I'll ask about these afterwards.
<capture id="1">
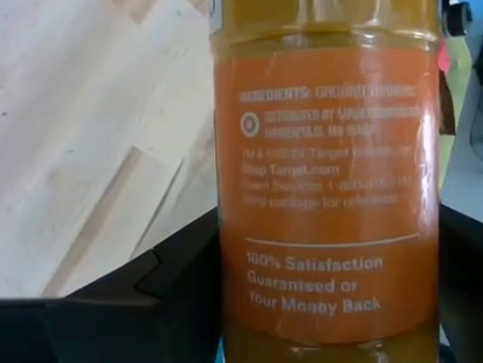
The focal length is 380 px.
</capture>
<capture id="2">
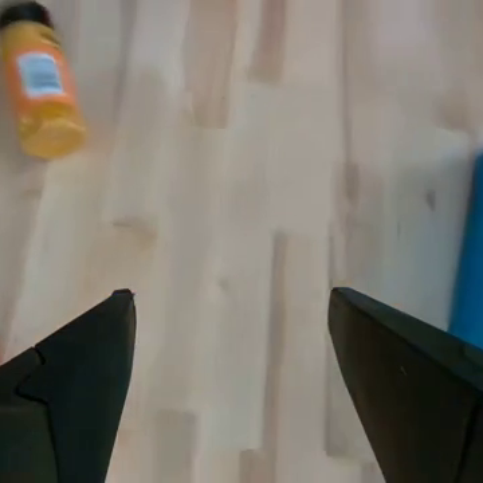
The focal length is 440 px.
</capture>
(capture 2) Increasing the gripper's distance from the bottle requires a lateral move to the right.
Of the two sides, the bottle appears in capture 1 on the right.
